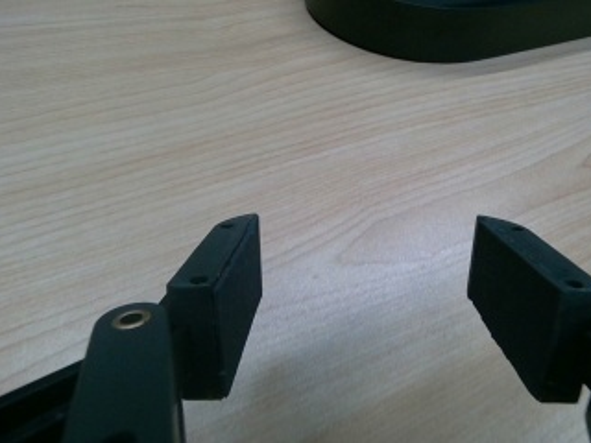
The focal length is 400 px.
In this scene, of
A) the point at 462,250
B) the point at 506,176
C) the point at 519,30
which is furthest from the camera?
the point at 519,30

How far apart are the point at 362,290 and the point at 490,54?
179mm

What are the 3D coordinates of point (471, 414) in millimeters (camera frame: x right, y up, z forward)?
(51, -56, 111)

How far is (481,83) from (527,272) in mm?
174

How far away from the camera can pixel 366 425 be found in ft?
0.36

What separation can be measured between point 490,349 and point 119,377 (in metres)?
0.11

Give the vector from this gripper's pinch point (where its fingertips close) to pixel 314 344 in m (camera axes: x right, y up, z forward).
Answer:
(-0.013, -0.031, 0.013)

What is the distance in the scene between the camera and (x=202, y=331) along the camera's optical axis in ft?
0.23

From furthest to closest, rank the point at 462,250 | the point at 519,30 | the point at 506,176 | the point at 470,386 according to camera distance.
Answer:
the point at 519,30, the point at 506,176, the point at 462,250, the point at 470,386

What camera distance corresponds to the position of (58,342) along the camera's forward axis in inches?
4.99

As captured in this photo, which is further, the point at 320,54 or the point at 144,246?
the point at 320,54

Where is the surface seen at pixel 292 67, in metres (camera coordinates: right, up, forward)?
(-0.001, 0.085, 0.221)

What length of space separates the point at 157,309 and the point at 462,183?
0.14 m

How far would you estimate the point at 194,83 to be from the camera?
0.21 m

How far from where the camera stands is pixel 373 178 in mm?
170

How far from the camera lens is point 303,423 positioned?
111 mm

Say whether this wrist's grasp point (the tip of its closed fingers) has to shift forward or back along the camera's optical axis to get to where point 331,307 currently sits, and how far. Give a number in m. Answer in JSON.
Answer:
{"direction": "forward", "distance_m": 0.021}

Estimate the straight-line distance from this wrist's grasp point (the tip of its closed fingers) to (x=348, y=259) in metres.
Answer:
0.03

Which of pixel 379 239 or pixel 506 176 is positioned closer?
pixel 379 239

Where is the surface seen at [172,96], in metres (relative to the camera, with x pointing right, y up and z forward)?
(-0.060, 0.062, 0.203)

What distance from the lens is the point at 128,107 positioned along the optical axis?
19.8cm

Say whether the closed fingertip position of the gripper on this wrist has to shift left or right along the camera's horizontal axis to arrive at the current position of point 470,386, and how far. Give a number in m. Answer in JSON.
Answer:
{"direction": "right", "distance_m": 0.033}

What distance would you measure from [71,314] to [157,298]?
26 millimetres

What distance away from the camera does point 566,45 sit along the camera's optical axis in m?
0.24

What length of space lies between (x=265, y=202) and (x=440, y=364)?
87 millimetres

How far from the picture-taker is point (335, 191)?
0.17 m

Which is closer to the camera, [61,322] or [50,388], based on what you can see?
[50,388]
